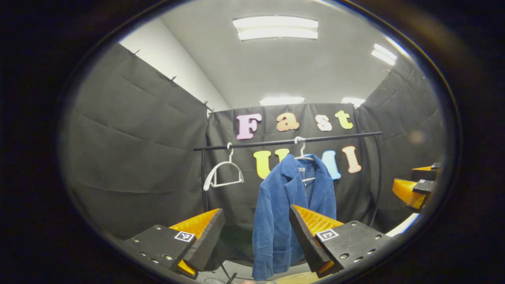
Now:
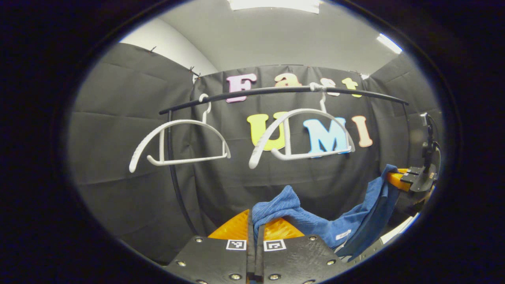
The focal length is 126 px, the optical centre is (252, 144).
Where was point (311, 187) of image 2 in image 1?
hidden
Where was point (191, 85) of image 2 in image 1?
[205, 120]
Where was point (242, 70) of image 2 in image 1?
[250, 109]
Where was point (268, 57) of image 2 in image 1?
[272, 92]
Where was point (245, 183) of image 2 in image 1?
[251, 205]
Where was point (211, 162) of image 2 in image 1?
[225, 187]
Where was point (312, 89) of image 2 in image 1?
[296, 142]
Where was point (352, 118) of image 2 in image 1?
[343, 149]
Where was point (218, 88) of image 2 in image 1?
[229, 125]
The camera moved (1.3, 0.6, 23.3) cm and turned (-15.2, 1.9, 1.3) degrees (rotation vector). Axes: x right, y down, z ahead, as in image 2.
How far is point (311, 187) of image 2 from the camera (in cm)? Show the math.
In image 1: hidden, so can't triangulate
Depth by eye ≈ 73.8 cm
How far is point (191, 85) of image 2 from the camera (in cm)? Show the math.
In image 1: (205, 120)
Lens distortion: too large to triangulate
Depth by eye ≈ 106.7 cm
